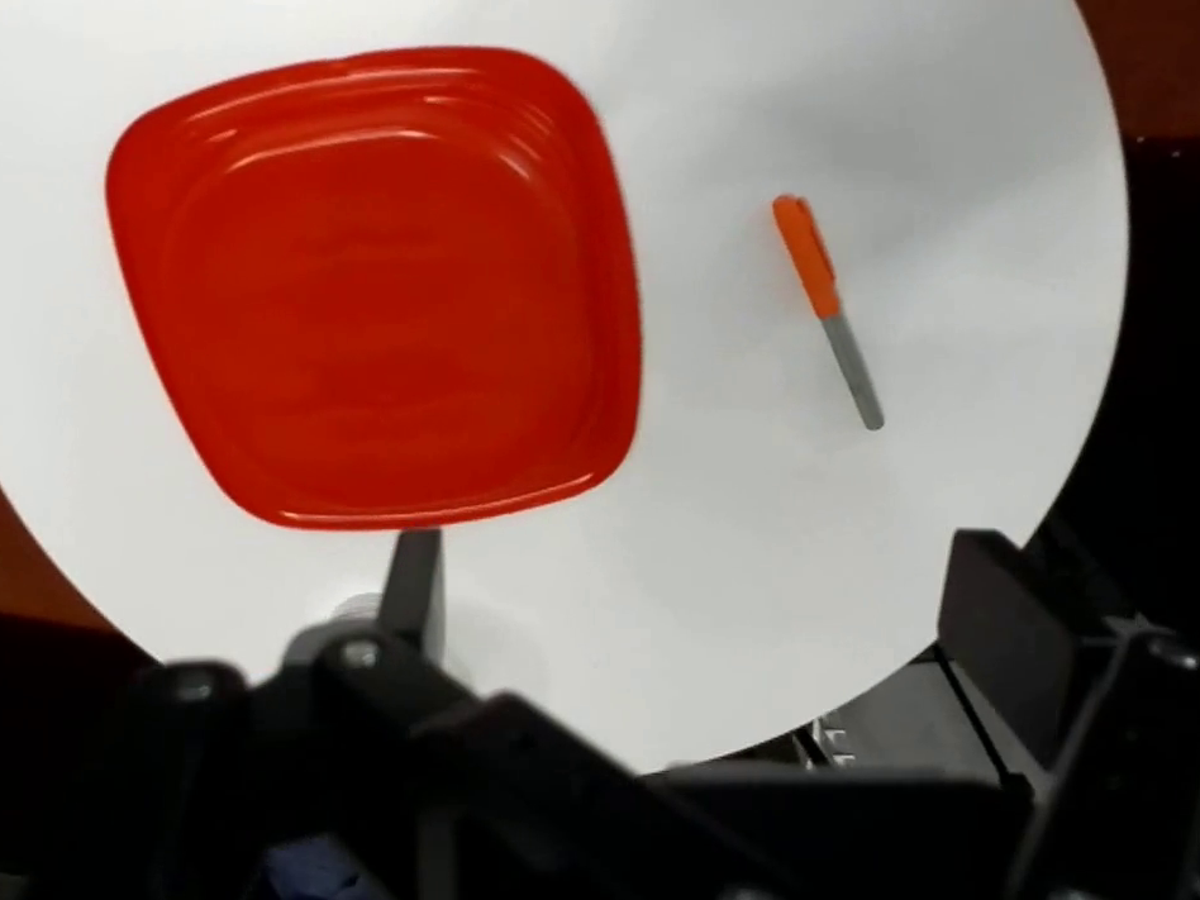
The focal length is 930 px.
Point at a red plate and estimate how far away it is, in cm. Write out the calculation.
Position in the image: (371, 219)
Endpoints: (144, 335), (629, 248)
Size in the image = sqrt((629 - 144)**2 + (335 - 248)**2) = 493 px
Physical size ~ 24.9 cm
Depth = focal length * physical size / size in the image = 930 * 24.9 / 493 = 47.0 cm
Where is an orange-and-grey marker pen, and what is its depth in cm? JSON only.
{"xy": [798, 229], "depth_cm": 43.8}
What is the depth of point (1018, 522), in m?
0.533
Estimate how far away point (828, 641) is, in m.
0.583
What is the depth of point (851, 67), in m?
0.408
